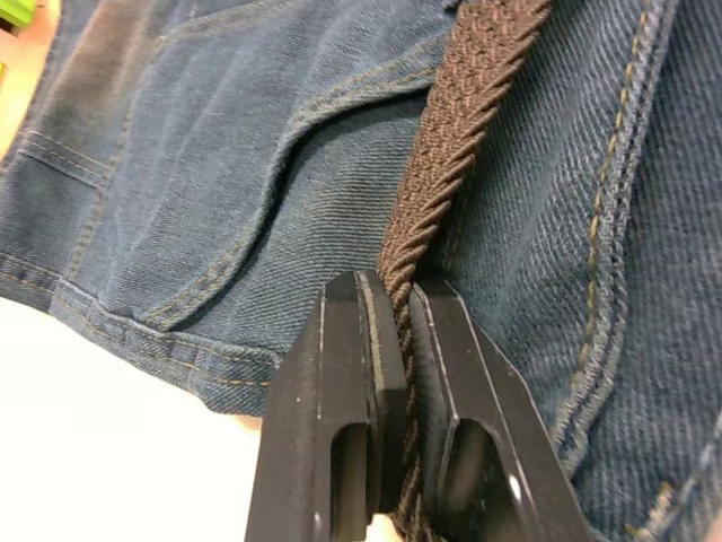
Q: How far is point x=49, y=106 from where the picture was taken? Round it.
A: It's roughly 25 centimetres from the lens.
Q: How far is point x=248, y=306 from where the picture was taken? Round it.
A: It's roughly 12 centimetres from the lens.
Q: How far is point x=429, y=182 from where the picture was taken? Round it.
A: It's roughly 9 centimetres from the lens.
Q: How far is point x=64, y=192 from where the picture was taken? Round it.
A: It's roughly 24 centimetres from the lens.
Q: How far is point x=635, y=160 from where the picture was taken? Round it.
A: It's roughly 7 centimetres from the lens.
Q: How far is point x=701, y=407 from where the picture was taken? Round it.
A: It's roughly 7 centimetres from the lens.
